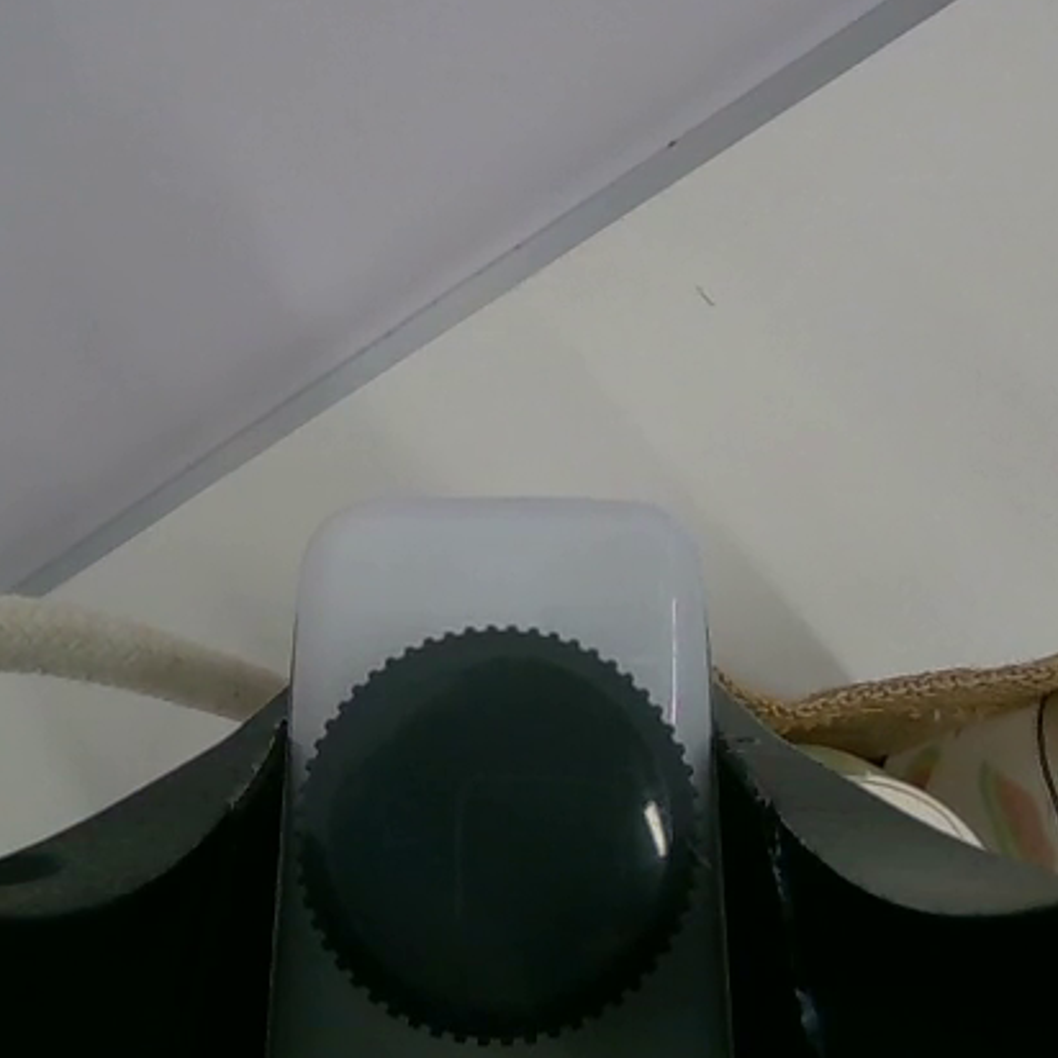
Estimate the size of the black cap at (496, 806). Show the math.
True size ≈ 3.6 cm
Opposite edges: (496, 630), (496, 1038)
Apparent size = 1038 - 630 = 408 px
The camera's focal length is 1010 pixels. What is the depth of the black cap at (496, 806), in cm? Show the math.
Distance = focal length × true size / apparent size = 1010 × 3.6 / 408 = 8.9 cm
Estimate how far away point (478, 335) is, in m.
0.38
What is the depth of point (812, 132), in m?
0.40
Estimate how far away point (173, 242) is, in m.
0.29
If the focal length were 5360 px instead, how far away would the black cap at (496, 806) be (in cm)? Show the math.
Distance = focal length × true size / apparent size = 5360 × 3.6 / 408 = 47.3 cm
